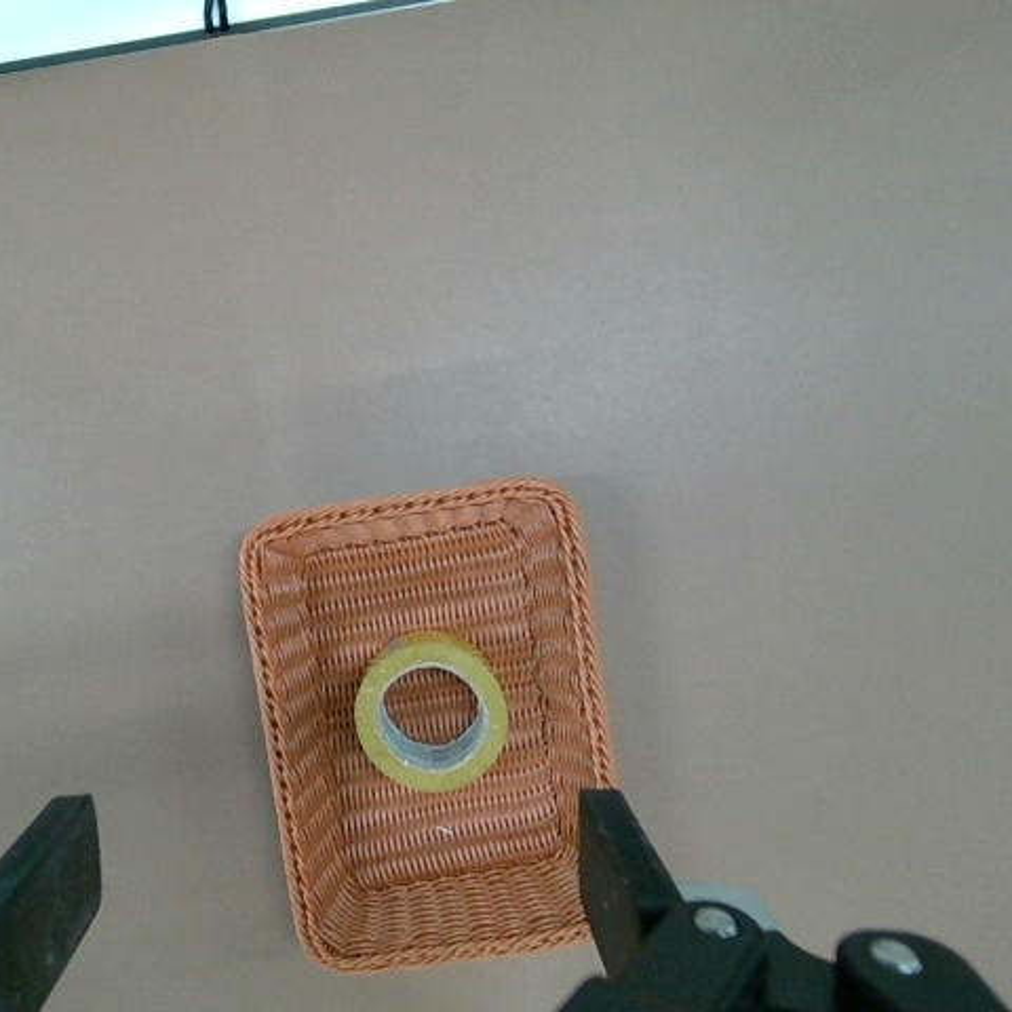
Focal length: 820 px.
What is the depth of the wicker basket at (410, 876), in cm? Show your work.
True span ≈ 32.9 cm
Edge pixels: (402, 498), (472, 955)
Span in pixels = sqrt((472 - 402)^2 + (955 - 498)^2) = 462 px
Distance = focal length * true span / span in pixels = 820 * 32.9 / 462 = 58.4 cm
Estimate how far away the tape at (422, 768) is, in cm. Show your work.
True span ≈ 11.8 cm
Edge pixels: (393, 640), (465, 786)
Span in pixels = sqrt((465 - 393)^2 + (786 - 640)^2) = 163 px
Distance = focal length * true span / span in pixels = 820 * 11.8 / 163 = 59.4 cm
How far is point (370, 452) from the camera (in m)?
0.625
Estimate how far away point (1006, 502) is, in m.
0.605
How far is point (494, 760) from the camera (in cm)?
58.8
